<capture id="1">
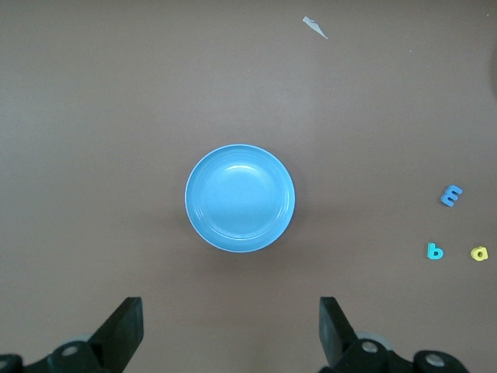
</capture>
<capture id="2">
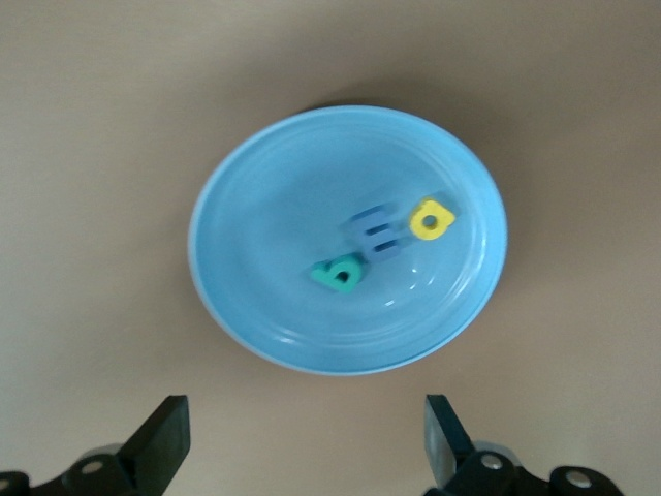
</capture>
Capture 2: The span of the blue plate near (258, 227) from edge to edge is 7.6 inches.
